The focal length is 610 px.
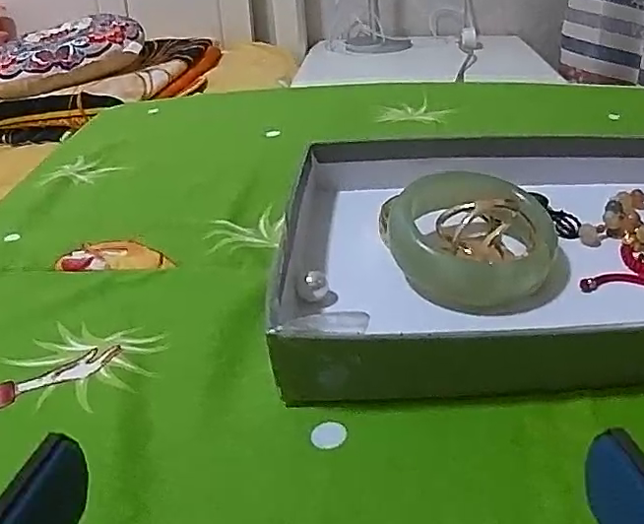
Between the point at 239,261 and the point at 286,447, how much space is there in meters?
0.122

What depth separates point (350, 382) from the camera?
21.1cm

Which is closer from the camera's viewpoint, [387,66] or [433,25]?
[387,66]

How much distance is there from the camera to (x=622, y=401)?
0.664 ft

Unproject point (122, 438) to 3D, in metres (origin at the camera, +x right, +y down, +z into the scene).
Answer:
(-0.074, 0.065, 0.210)

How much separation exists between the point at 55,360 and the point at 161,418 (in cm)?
6.8

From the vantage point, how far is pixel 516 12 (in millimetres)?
1367

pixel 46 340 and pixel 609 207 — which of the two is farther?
pixel 609 207

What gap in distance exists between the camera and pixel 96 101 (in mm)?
1021

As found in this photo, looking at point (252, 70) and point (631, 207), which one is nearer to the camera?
point (631, 207)

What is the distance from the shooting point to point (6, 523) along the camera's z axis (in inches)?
3.13

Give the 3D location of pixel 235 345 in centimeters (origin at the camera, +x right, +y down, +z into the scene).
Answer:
(-3.6, 3.5, 25.1)

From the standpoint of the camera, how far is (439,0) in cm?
137.4

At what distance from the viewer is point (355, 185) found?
0.353 meters

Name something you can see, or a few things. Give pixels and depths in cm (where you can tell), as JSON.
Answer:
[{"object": "small pearl", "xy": [311, 290], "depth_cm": 26.5}, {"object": "grey tray", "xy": [585, 355], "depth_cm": 19.7}, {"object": "jade bangle", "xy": [472, 236]}, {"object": "green cloth", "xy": [240, 507], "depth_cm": 18.3}]

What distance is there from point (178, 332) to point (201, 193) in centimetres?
13.7

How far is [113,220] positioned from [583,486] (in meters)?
0.296

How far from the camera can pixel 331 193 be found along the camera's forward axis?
0.351 m
